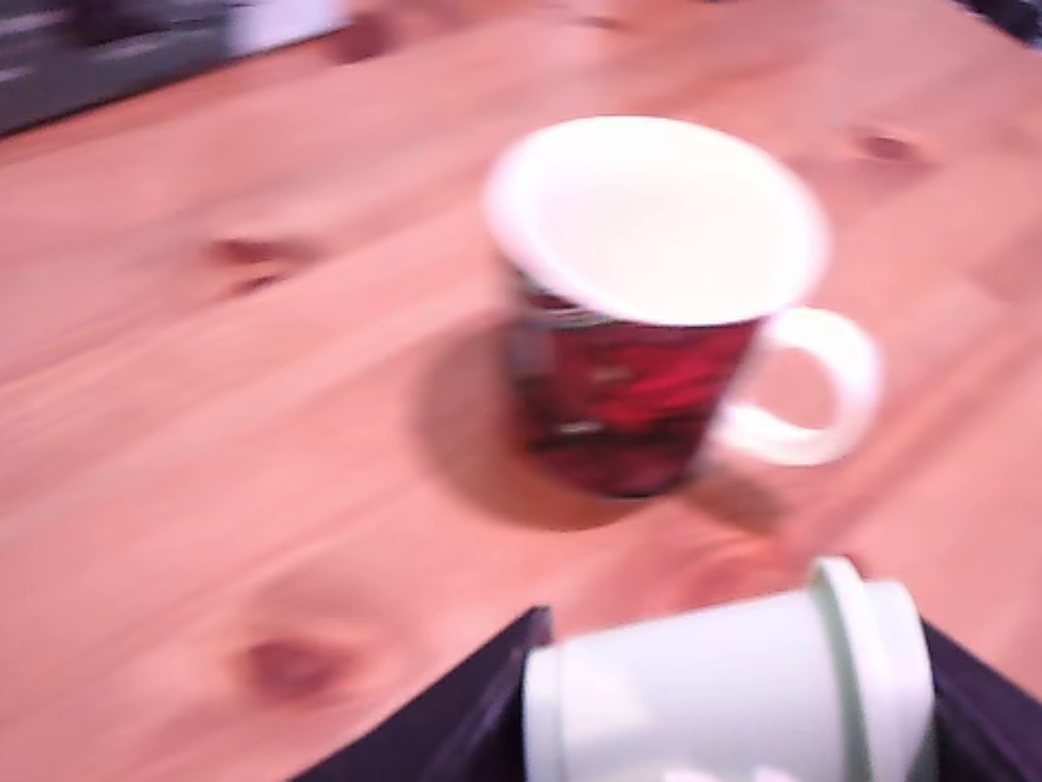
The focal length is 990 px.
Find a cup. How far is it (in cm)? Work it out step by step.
Position in the image: (662, 248)
Endpoints: (646, 118), (706, 436)
Size in pixels = √((706 − 646)² + (436 − 118)²) = 324 px
Actual size ≈ 9.0 cm
Distance = focal length × actual size ÷ size in pixels = 990 × 9.0 ÷ 324 = 27.5 cm
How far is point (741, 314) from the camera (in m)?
0.23
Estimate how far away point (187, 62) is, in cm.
37.1
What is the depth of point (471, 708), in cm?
10.2
